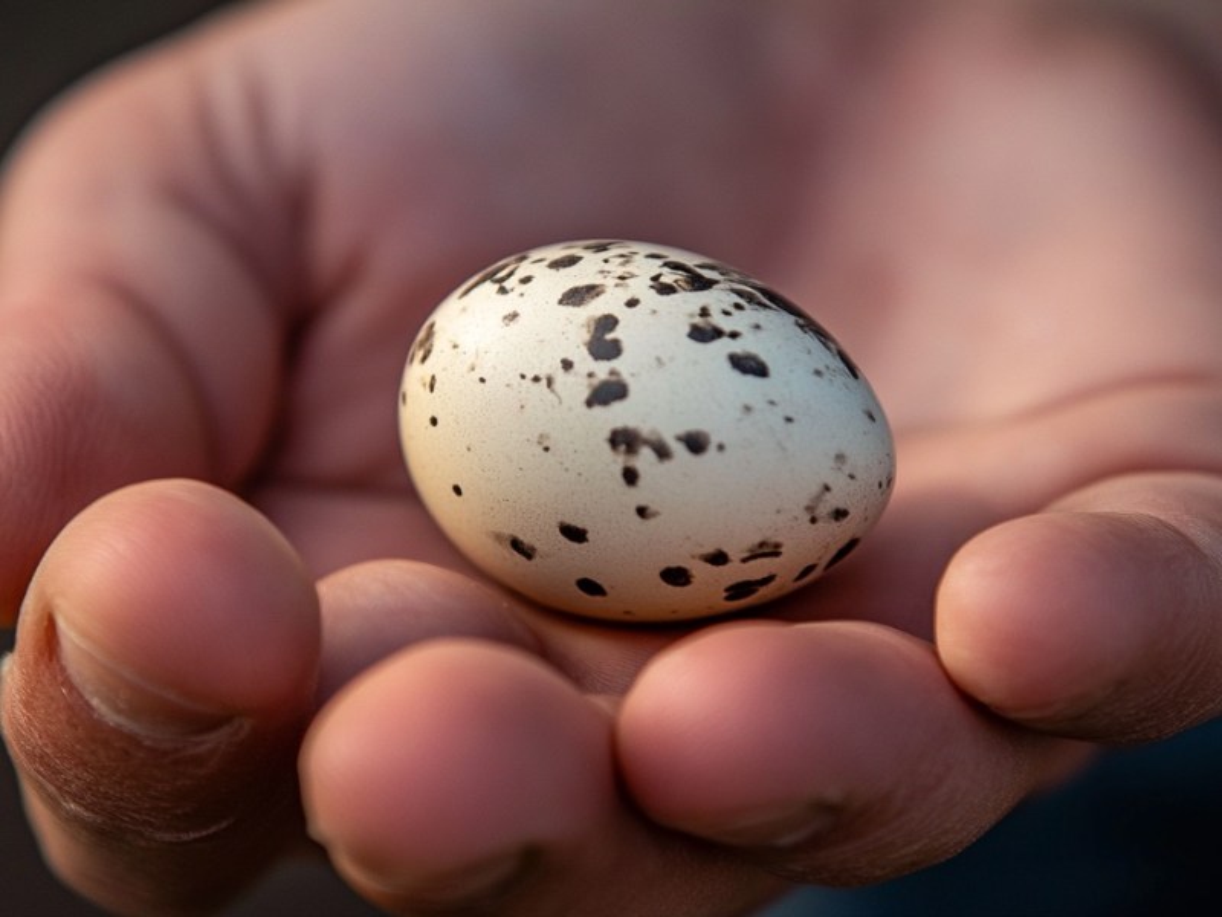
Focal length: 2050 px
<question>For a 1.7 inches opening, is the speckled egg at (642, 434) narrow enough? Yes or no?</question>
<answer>yes</answer>
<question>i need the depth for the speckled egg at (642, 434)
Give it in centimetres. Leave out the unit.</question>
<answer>11.3</answer>
